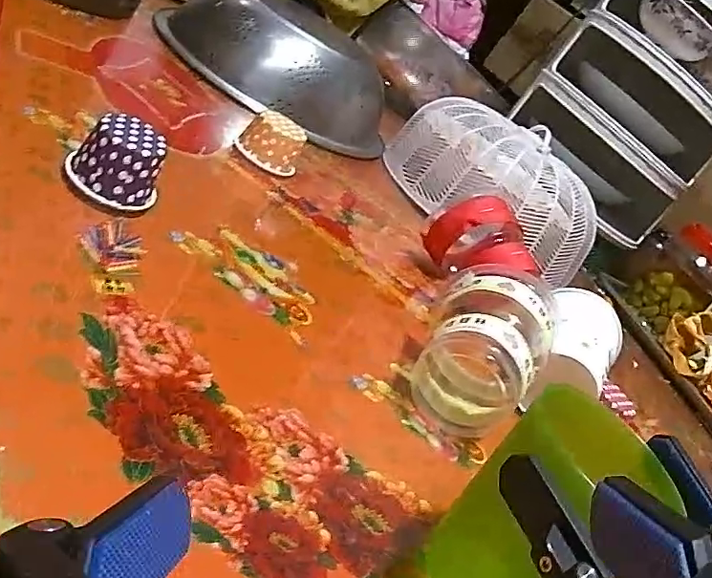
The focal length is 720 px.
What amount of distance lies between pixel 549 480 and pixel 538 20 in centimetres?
148.8

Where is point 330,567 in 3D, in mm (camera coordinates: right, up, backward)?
(-10, -100, -242)

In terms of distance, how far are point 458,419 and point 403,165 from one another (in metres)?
0.352

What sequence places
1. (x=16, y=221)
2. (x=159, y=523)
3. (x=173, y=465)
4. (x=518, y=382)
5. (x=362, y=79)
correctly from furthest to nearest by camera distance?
(x=362, y=79), (x=518, y=382), (x=16, y=221), (x=173, y=465), (x=159, y=523)

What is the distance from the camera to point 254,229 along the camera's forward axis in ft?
1.350

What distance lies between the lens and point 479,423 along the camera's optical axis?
0.358 metres

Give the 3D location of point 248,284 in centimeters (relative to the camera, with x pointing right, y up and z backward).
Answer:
(-5.5, 0.3, -36.1)

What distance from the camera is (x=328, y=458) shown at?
0.955ft

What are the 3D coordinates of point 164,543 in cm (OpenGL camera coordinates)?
(-3.7, -4.8, -12.6)

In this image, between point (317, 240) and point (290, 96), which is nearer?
point (317, 240)

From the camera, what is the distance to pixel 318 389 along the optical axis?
328mm

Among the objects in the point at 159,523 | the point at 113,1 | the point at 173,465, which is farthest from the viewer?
the point at 113,1

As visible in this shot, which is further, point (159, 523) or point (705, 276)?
point (705, 276)

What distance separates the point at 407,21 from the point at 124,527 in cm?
82.1

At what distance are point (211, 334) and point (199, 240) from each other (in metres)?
0.074

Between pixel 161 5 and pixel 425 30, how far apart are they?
0.333 meters

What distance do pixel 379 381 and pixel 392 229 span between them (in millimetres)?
210

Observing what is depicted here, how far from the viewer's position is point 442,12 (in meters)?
0.850

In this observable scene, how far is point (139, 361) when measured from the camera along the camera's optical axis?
10.47 inches

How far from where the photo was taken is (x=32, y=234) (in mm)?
283

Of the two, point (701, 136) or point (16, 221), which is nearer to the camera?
point (16, 221)

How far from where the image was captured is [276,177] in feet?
1.631

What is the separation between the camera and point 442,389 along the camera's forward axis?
1.148 feet
